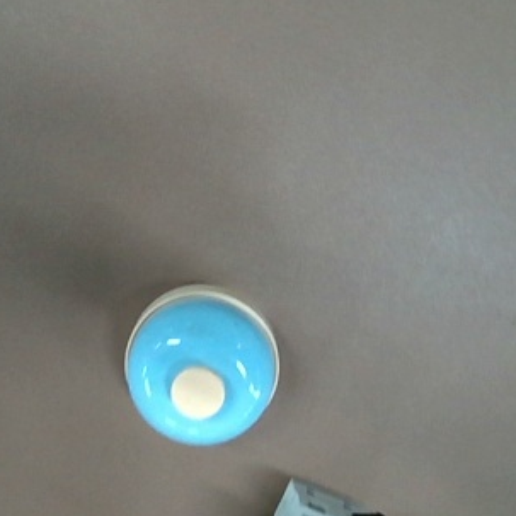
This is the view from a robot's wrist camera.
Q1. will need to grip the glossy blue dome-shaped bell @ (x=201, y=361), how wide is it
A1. about 2.3 inches

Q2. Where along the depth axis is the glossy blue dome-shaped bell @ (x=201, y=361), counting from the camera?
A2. about 9.5 inches

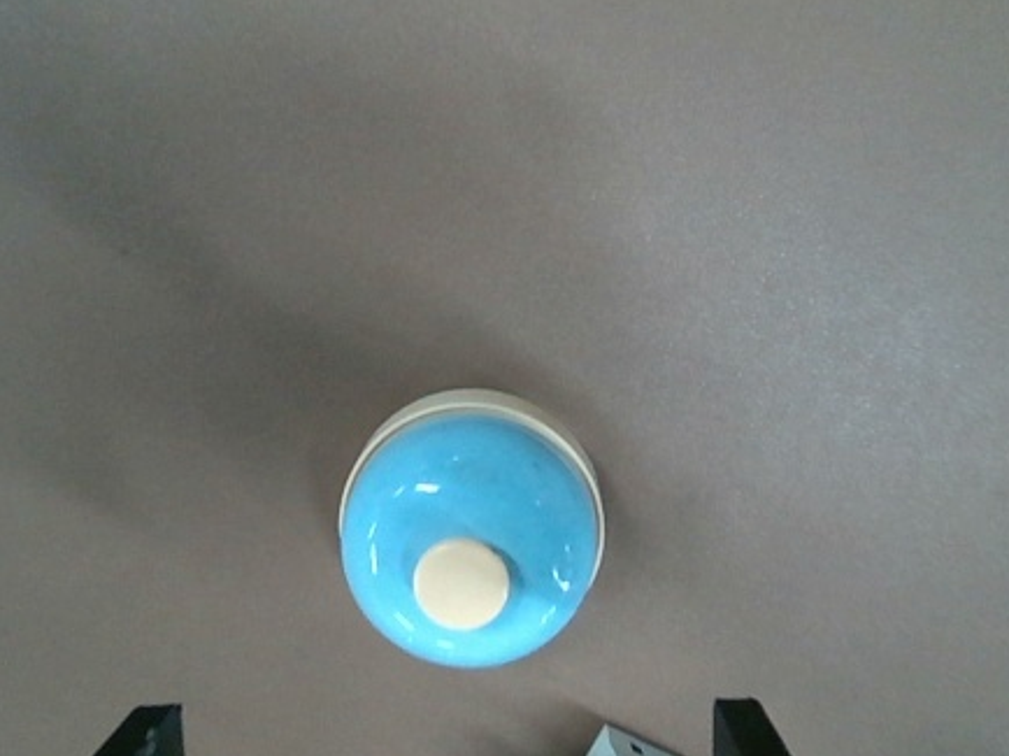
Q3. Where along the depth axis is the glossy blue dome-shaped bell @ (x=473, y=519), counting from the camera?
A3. about 7.4 inches

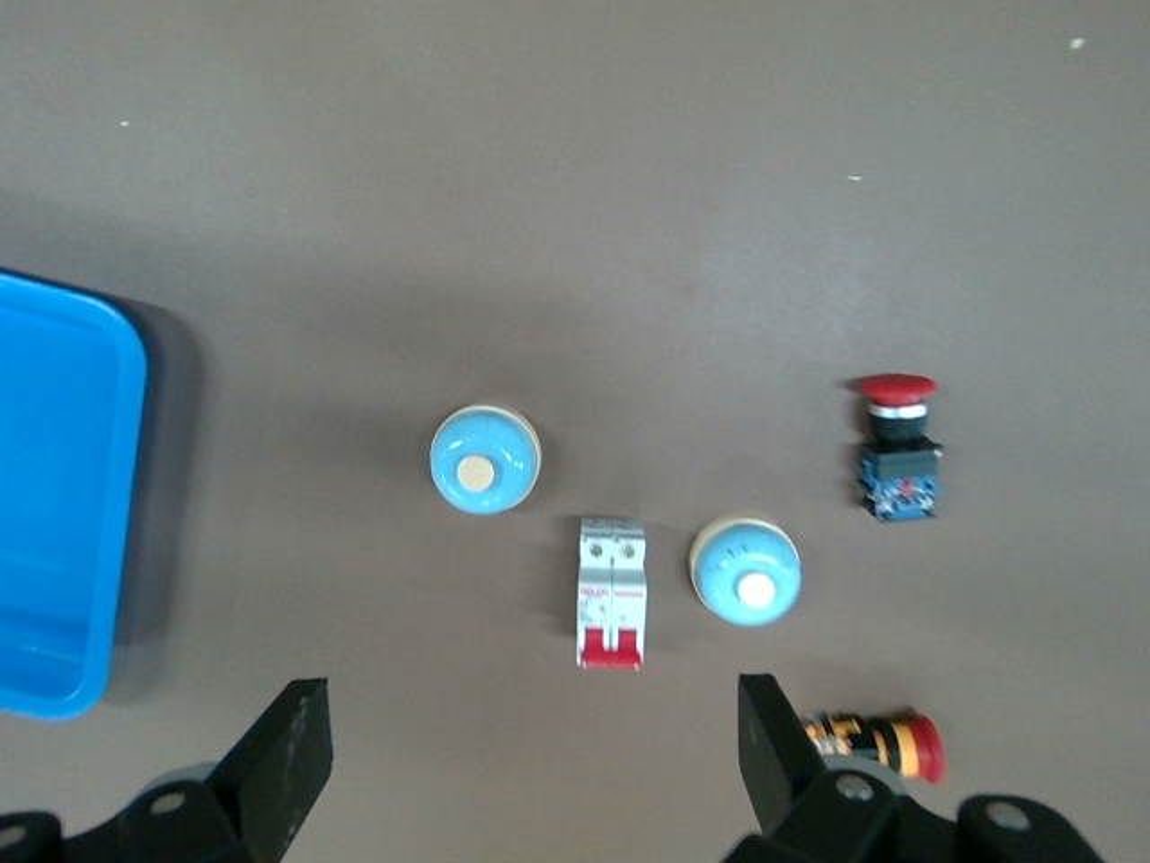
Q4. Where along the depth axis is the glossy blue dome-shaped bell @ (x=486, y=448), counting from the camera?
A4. about 14.8 inches

